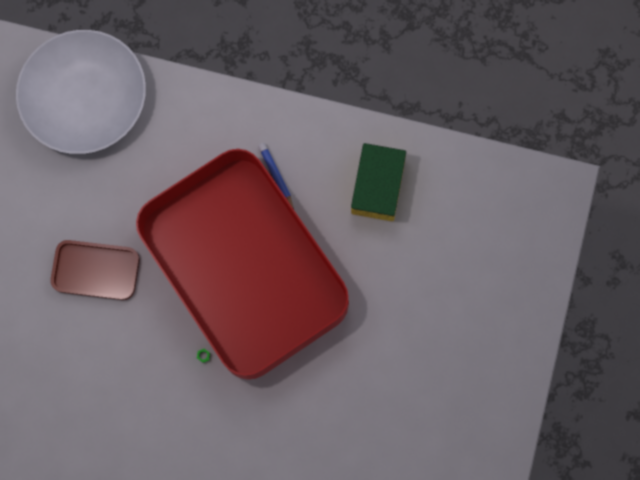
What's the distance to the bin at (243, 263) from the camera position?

1.64 m.

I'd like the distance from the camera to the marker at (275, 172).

1.65 m.

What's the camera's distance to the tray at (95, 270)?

1.64 m.

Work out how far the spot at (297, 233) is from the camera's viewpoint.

1.64 m.

